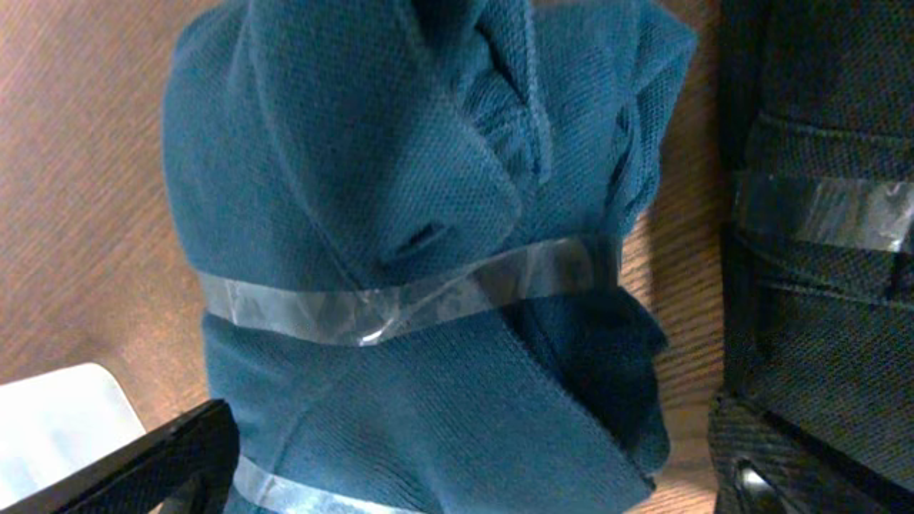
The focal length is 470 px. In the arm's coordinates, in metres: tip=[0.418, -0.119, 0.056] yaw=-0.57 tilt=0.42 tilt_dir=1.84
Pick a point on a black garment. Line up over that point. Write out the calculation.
Black garment: pixel (817, 63)
Going straight down, the gripper lands at: (454, 422)
Error right in the picture ≈ 0.064 m
Error up in the picture ≈ 0.072 m
Picture right, in the arm's axes = (cos(yaw), sin(yaw)) = (cos(-0.57), sin(-0.57)) = (0.842, -0.540)
Picture up, in the arm's axes = (-sin(yaw), cos(yaw)) = (0.540, 0.842)
Move = error right × picture right + error up × picture up = 0.064 × (0.842, -0.540) + 0.072 × (0.540, 0.842) = (0.093, 0.026) m
Goal = tip + move = (0.418, -0.119) + (0.093, 0.026) = (0.511, -0.093) m
Length of the move = √(0.093² + 0.026²) = 0.097 m
Lined up to begin with (within 0.02 m)? 0.097 ≥ 0.02, so no
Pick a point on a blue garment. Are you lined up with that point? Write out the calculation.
Blue garment: pixel (407, 136)
Going straight down, the gripper lands at: (454, 422)
Error right in the picture ≈ -0.004 m
Error up in the picture ≈ 0.057 m
Picture right, in the arm's axes = (cos(yaw), sin(yaw)) = (cos(-0.57), sin(-0.57)) = (0.842, -0.540)
Picture up, in the arm's axes = (-sin(yaw), cos(yaw)) = (0.540, 0.842)
Move = error right × picture right + error up × picture up = -0.004 × (0.842, -0.540) + 0.057 × (0.540, 0.842) = (0.027, 0.050) m
Goal = tip + move = (0.418, -0.119) + (0.027, 0.050) = (0.445, -0.069) m
Length of the move = √(0.027² + 0.050²) = 0.057 m
Lined up (within 0.02 m)? 0.057 ≥ 0.02, so no
